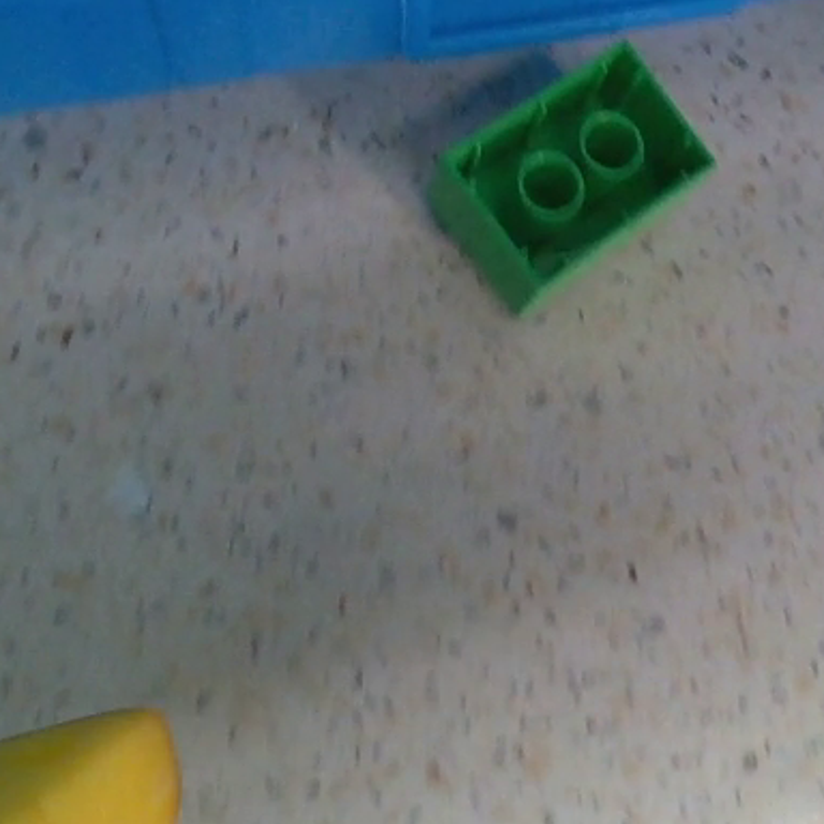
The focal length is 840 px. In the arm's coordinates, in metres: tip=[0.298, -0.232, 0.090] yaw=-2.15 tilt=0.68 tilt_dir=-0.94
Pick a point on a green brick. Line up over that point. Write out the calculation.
Green brick: pixel (552, 185)
Going straight down, the gripper lands at: (433, 685)
Offset right in the image ≈ 0.019 m
Offset up in the image ≈ 0.097 m
Image right, in the arm's axes = (cos(yaw), sin(yaw)) = (cos(-2.15), sin(-2.15)) = (-0.547, -0.837)
Image up, in the arm's axes = (-sin(yaw), cos(yaw)) = (0.837, -0.547)
Move = offset right × image right + offset up × image up = 0.019 × (-0.547, -0.837) + 0.097 × (0.837, -0.547) = (0.071, -0.069) m
New position = tip + move = (0.298, -0.232) + (0.071, -0.069) = (0.369, -0.301) m
Distance to move = √(0.071² + (-0.069)²) = 0.099 m
Already lined up (within 0.02 m)? 0.099 ≥ 0.02, so no
